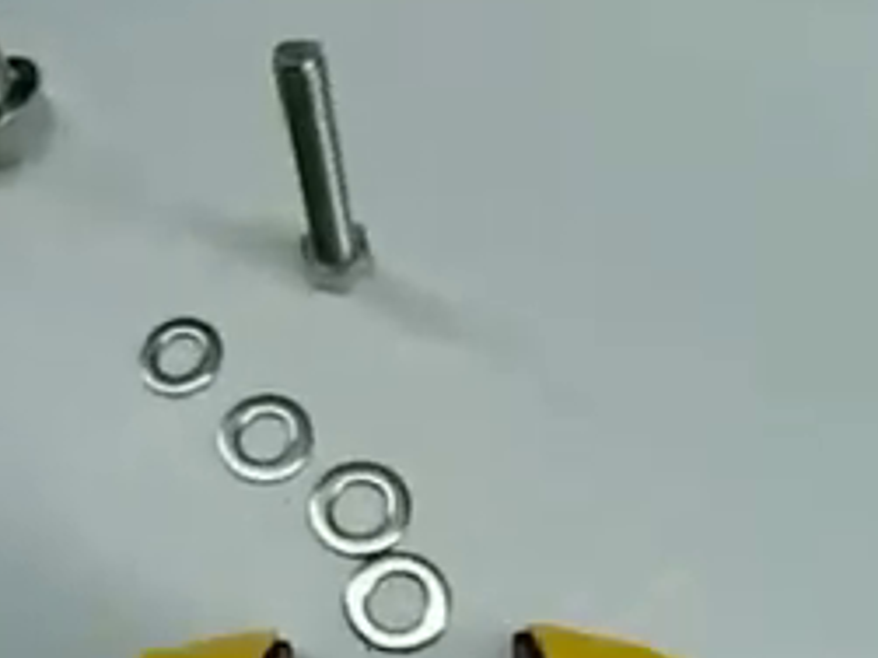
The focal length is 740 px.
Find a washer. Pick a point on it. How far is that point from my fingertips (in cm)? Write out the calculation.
Where the fingertips would meet: pixel (433, 613), depth ~ 12.8 cm
Washer: pixel (358, 477), depth ~ 14.3 cm
Ahead = object depth - fingertip depth = 14.3 - 12.8 = 1.5 cm
Right of the fingertips ~ -1.4 cm
Down from the fingertips ~ -2.3 cm
Total distance = sqrt(ahead**2 + right**2 + down**2) = sqrt(1.5**2 + (-1.4)**2 + (-2.3)**2) = 3.1 cm
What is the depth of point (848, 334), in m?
0.15
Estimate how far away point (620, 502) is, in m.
0.14
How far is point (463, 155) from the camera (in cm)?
19.0
